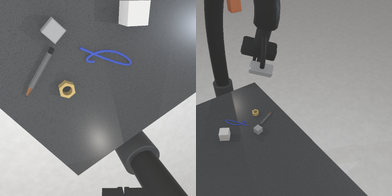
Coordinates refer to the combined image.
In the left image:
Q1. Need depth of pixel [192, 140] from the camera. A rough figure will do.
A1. About 183 centimeters

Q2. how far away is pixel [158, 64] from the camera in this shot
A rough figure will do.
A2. About 38 centimeters

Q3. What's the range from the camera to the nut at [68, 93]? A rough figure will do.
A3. About 35 centimeters

